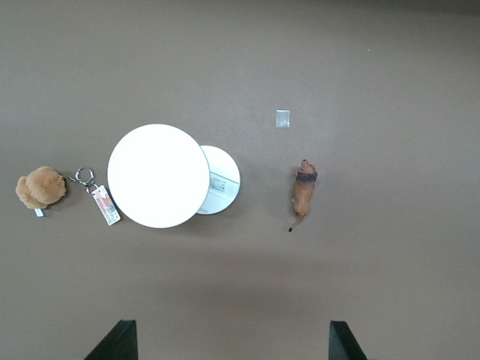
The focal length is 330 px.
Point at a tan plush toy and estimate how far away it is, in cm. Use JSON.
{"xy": [38, 189], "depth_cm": 54.8}
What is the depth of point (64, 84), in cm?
57.3
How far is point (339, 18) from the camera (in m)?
0.56
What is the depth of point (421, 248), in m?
0.60
